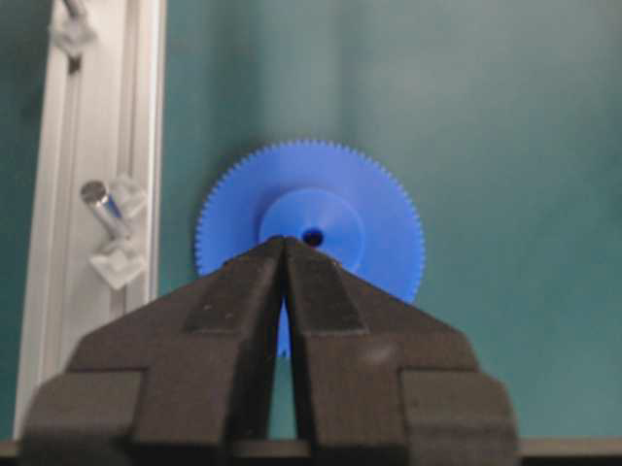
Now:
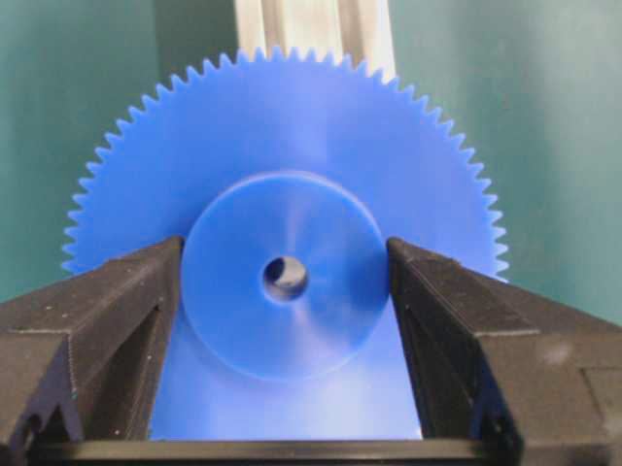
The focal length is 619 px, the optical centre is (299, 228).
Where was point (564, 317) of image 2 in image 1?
on the gripper
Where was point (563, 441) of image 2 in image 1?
on the gripper
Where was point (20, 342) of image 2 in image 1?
on the gripper
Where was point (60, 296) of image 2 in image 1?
on the gripper
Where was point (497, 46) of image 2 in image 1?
out of view
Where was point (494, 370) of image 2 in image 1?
on the gripper
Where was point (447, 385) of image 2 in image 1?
on the gripper
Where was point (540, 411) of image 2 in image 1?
on the gripper
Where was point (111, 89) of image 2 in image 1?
out of view
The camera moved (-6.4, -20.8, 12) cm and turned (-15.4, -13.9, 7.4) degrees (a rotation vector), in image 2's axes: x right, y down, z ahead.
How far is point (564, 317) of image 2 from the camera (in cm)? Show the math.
In image 1: it moves with the camera, so can't triangulate
Depth ≈ 10.3 cm
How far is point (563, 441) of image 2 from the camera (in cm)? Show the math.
In image 1: it moves with the camera, so can't triangulate
Depth ≈ 7.5 cm
